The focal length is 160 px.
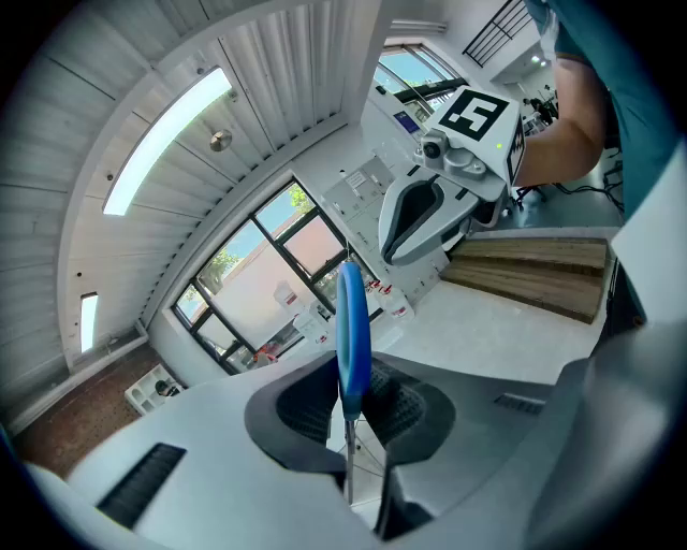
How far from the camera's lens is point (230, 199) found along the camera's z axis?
2.359 metres

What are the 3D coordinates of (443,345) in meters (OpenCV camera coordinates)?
(1.078, 0.815, 1.539)

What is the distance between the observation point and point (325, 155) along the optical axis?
258.3cm

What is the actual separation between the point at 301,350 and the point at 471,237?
150.13 inches

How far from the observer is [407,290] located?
2496mm

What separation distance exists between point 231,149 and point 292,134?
1178 millimetres

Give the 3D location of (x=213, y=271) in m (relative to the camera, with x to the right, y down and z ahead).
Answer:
(-2.864, -0.004, 2.939)

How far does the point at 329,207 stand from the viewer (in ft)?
7.726

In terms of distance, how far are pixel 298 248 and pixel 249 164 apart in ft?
5.814

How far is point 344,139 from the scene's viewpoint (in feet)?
8.484

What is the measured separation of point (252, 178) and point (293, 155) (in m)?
0.825

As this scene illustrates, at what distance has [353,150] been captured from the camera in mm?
2633

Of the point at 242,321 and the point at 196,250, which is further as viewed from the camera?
the point at 242,321

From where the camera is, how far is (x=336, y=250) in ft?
10.641

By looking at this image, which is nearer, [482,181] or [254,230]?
[482,181]

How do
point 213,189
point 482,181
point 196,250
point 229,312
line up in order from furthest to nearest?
1. point 229,312
2. point 196,250
3. point 213,189
4. point 482,181

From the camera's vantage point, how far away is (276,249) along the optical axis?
3.010m

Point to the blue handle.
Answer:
[354, 327]
